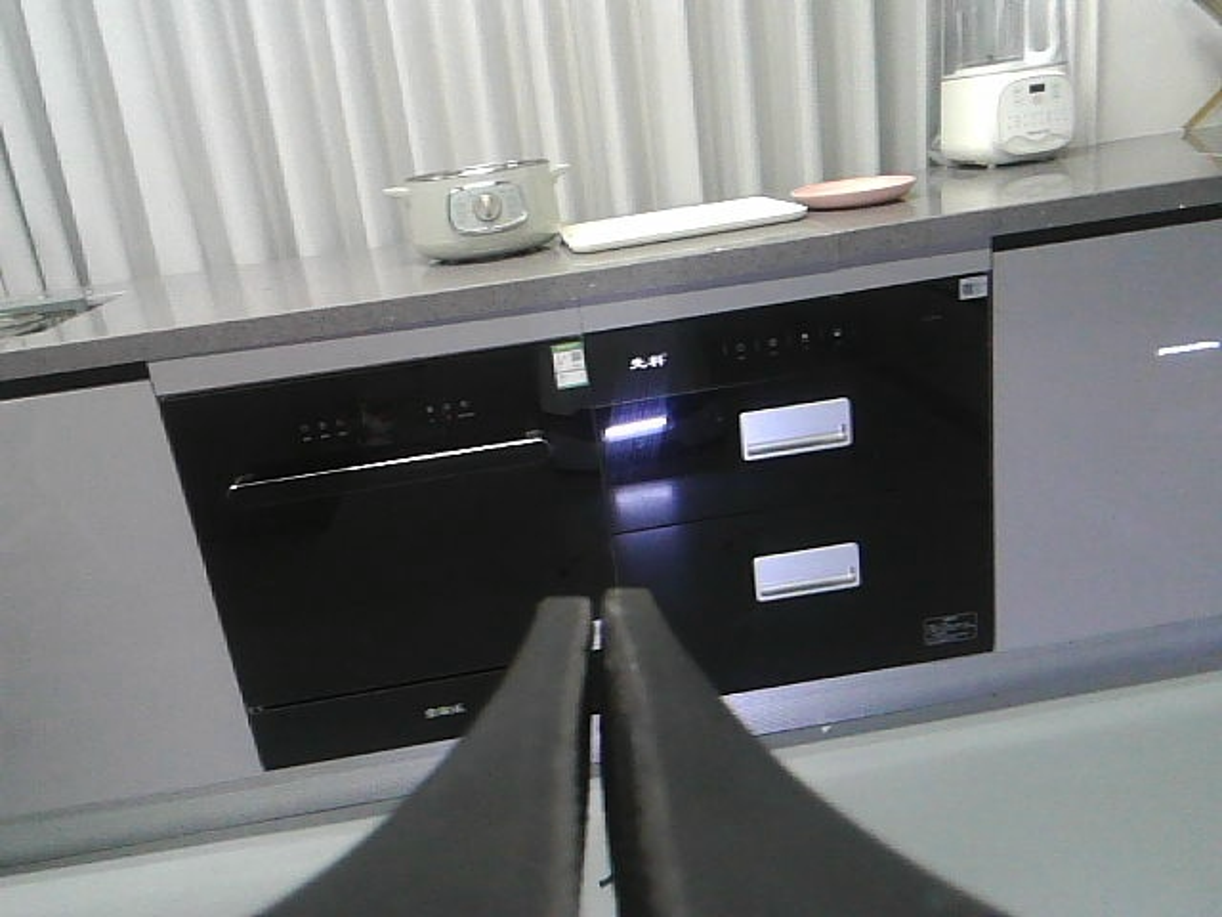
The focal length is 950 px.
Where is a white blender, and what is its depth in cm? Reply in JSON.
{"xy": [1007, 90], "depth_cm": 166.2}
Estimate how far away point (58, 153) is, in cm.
176.9
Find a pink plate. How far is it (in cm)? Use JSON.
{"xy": [850, 191], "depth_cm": 159.2}
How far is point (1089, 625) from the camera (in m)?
1.538
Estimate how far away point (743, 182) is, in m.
1.893
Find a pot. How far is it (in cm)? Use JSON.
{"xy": [493, 209], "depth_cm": 153.4}
